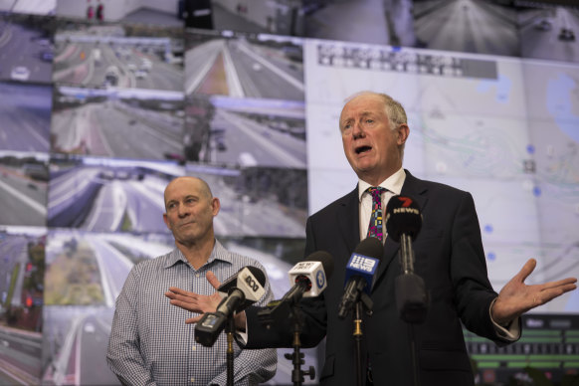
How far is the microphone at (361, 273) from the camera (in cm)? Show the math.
Opposite edges: (362, 240), (347, 316)
Physical size parallel to the image plane ≈ 20.5 cm
Size in pixels = √((362 - 347)² + (316 - 240)²) = 77 px
Focal length ≈ 690 px
Depth = focal length · physical size / size in pixels = 690 · 20.5 / 77 = 183.7 cm
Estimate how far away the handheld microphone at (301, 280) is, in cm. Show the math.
Opposite edges: (258, 314), (333, 266)
Physical size parallel to the image plane ≈ 24.2 cm
Size in pixels = √((333 - 258)² + (314 - 266)²) = 89 px
Depth = focal length · physical size / size in pixels = 690 · 24.2 / 89 = 187.6 cm
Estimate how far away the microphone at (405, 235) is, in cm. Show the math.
Opposite edges: (401, 195), (412, 323)
Physical size parallel to the image plane ≈ 32.7 cm
Size in pixels = √((412 - 401)² + (323 - 195)²) = 128 px
Depth = focal length · physical size / size in pixels = 690 · 32.7 / 128 = 176.3 cm
